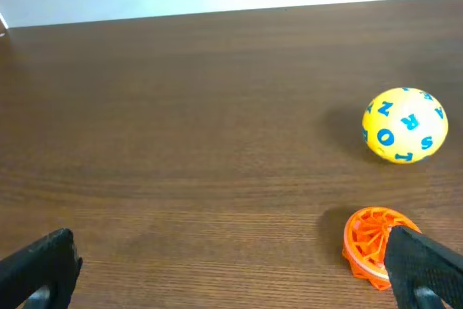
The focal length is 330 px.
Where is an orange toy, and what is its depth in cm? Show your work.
Location: (372, 220)
Edge pixels: (356, 276), (392, 210)
Span in the image = sqrt((392 - 356)^2 + (276 - 210)^2) = 75 px
Actual span ≈ 5.3 cm
Depth = focal length * actual span / span in the image = 330 * 5.3 / 75 = 23.3 cm
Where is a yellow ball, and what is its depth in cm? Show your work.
Location: (404, 117)
Edge pixels: (387, 91), (421, 159)
Span in the image = sqrt((421 - 387)^2 + (159 - 91)^2) = 76 px
Actual span ≈ 6.3 cm
Depth = focal length * actual span / span in the image = 330 * 6.3 / 76 = 27.4 cm
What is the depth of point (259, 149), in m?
0.324
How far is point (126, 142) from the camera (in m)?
0.354
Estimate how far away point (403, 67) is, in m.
0.402
